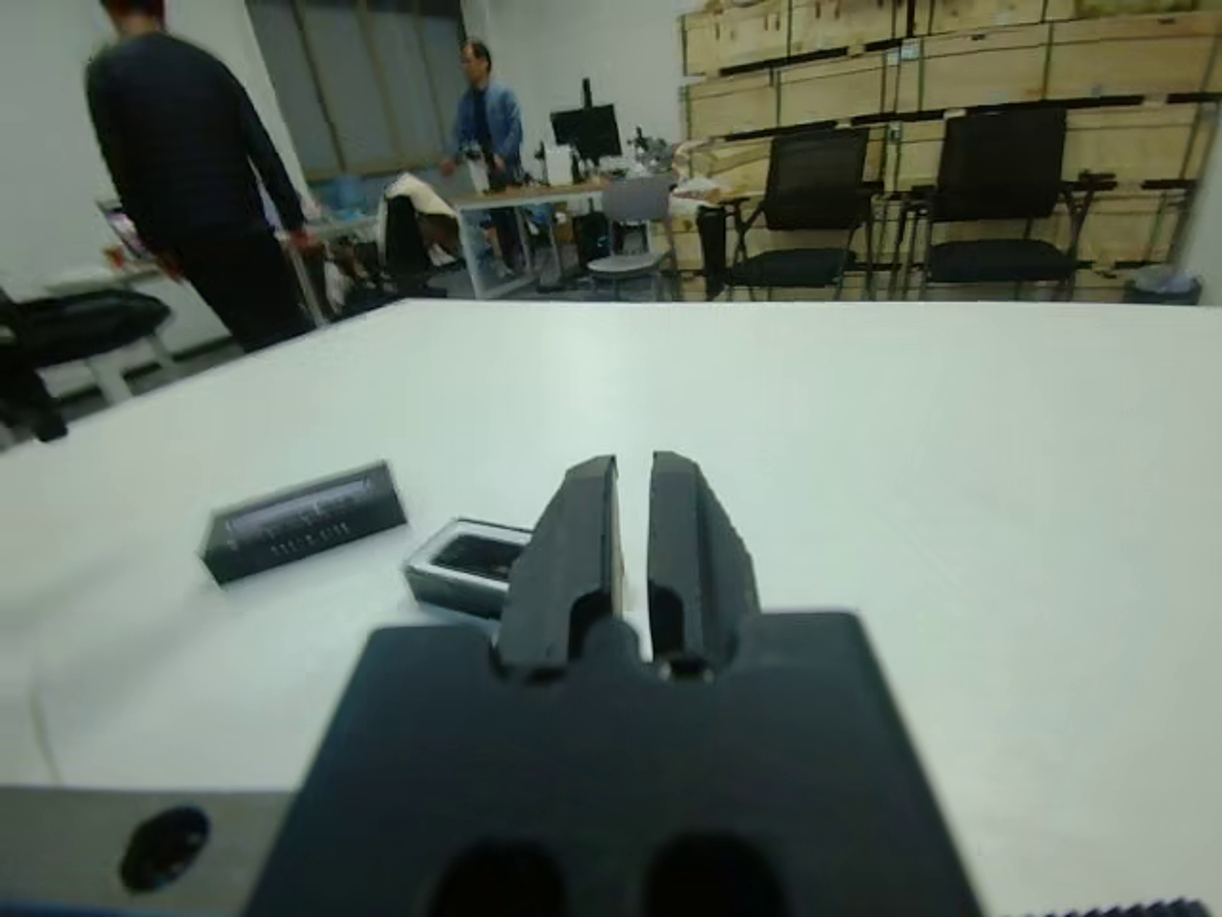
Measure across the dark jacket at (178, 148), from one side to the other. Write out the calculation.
Real size: about 40.8 cm
Edge pixels: (112, 180), (256, 113)
Size in pixels = sqrt((256 - 112)^2 + (180 - 113)^2) = 159 px
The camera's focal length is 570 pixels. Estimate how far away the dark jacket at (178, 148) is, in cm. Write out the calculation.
Distance = focal length * real size / size in pixels = 570 * 40.8 / 159 = 146.3 cm
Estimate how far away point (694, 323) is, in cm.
68.1
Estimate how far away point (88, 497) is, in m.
0.482
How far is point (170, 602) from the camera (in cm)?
33.8
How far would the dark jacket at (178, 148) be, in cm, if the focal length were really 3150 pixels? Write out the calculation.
Distance = focal length * real size / size in pixels = 3150 * 40.8 / 159 = 808.3 cm
